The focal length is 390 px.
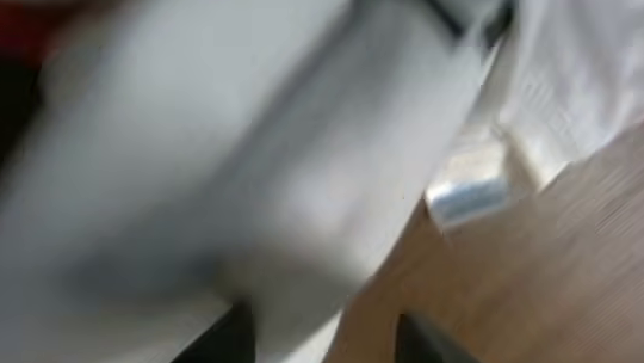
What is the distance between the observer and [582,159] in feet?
0.530

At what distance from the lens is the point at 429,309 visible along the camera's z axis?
18.3 cm

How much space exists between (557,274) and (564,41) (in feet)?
0.355

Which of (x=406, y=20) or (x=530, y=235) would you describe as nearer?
(x=406, y=20)

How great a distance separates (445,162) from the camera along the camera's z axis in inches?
6.14

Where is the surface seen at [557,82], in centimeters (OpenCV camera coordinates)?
(8.9, -3.7, 14.5)

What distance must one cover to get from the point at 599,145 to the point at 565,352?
0.117 metres

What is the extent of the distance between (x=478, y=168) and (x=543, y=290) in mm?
77

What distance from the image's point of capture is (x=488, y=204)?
16.5 centimetres

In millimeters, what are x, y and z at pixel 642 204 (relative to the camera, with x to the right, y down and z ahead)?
(146, 11, 174)

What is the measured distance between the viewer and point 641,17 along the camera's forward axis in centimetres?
13.9

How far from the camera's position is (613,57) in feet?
0.470

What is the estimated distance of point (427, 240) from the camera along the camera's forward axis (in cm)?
16.9

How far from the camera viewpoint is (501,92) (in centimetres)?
14.5

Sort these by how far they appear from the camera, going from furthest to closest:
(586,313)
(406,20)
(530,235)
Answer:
1. (586,313)
2. (530,235)
3. (406,20)

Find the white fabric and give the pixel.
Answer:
(246,173)

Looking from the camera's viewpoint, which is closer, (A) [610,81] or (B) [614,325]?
(A) [610,81]

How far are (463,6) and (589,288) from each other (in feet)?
0.510
